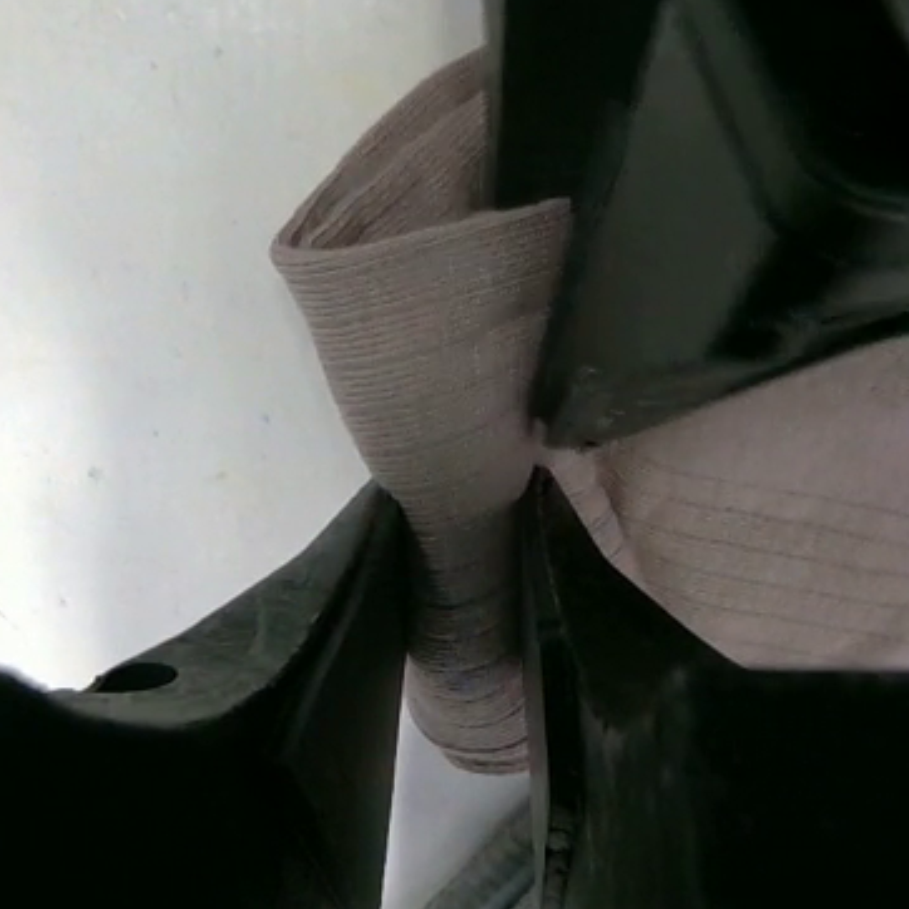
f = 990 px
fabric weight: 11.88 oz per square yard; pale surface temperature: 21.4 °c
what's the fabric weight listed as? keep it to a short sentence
the fabric weight is listed as 11.88 oz per square yard.
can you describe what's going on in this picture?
dark gripper jaws come up from the bottom and pinch a folded piece of ribbed, pinkish-brown fabric. another dark, angular part reaches in from the upper right, and more of the fabric spreads out on the right side. the surface behind it all is pale and has a few small specks.
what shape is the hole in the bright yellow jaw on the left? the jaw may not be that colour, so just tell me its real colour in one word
black
How far left or right of the fingertips is the spot near 430,327? No need to be exact.
left 3 millimeters
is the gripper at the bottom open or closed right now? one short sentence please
it's closed on a fold of fabric.
